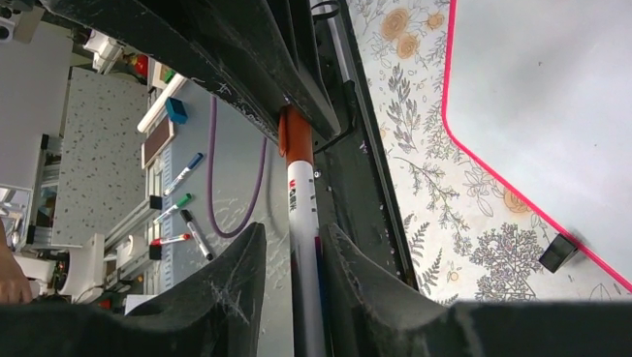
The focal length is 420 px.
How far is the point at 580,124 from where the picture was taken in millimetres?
257

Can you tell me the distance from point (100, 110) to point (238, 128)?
2.055 metres

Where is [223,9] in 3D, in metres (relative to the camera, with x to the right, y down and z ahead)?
(-0.033, -0.060, 0.147)

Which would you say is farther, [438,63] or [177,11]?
[438,63]

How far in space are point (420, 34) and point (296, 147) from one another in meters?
0.356

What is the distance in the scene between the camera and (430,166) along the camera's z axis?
42.5cm

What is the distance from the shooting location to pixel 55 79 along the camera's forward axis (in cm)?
228.1

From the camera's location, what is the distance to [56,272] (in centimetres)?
95.2

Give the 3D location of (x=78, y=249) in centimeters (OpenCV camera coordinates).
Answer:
(-57.4, 17.1, 97.7)

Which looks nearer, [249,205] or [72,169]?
[249,205]

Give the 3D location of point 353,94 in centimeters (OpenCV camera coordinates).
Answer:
(4.5, -10.4, 52.0)

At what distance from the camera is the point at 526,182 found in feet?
1.055

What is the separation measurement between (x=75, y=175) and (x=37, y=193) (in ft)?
0.638

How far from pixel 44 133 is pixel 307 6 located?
7.984 feet

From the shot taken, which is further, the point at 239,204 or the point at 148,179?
the point at 148,179

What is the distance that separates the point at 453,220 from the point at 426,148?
8.0 cm

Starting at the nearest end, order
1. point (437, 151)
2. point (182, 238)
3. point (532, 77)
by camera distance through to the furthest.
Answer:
point (532, 77), point (437, 151), point (182, 238)

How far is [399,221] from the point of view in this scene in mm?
438

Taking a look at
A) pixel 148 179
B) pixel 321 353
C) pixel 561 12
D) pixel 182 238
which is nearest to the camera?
pixel 321 353

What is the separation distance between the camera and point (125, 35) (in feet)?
0.474

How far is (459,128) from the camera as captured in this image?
368 millimetres

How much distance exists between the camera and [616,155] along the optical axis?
0.801 ft

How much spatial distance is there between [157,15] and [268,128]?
0.065 m
